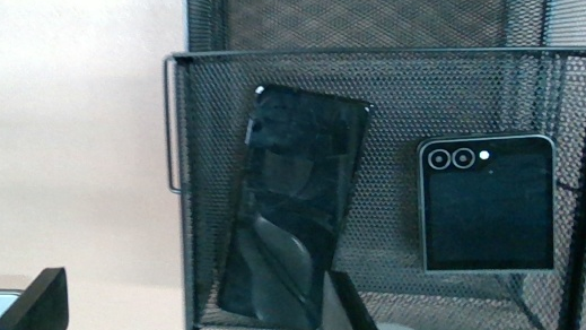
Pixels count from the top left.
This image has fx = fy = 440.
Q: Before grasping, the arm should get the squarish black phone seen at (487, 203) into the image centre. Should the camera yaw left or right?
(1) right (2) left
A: 1
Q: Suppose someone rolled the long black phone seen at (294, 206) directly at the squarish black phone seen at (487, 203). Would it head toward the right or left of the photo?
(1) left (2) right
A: 2
